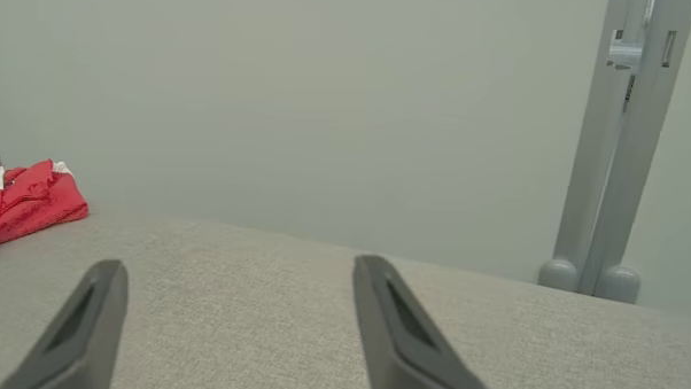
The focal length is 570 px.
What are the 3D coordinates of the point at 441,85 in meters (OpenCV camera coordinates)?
(0.108, -0.127, 0.710)

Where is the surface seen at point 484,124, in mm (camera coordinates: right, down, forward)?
(157, -80, 712)

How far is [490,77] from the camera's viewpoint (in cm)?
69.3

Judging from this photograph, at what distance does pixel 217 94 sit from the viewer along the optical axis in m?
0.799

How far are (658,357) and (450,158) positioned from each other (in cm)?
40.2

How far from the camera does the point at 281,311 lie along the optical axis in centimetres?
37.0

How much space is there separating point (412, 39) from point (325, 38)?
0.106m

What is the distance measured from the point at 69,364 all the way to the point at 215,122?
2.517 feet

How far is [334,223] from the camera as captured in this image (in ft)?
2.685

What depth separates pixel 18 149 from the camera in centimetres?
96.1

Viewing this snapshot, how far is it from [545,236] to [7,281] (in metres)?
0.606

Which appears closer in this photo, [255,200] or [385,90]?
[385,90]

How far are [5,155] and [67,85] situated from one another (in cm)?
23.8

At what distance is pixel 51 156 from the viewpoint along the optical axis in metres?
0.938

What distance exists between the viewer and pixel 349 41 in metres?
0.720

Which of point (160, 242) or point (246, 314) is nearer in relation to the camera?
point (246, 314)

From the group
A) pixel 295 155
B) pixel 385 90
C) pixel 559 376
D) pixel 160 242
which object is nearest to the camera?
pixel 559 376

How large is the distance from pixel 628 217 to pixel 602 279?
8.3cm

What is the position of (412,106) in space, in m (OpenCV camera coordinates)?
(0.078, -0.107, 0.728)

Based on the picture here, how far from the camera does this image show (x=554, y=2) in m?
0.648

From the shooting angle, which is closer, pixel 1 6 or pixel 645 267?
pixel 645 267

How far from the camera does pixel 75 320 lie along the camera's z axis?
0.085 m

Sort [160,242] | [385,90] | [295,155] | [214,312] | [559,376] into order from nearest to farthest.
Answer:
[559,376] < [214,312] < [160,242] < [385,90] < [295,155]
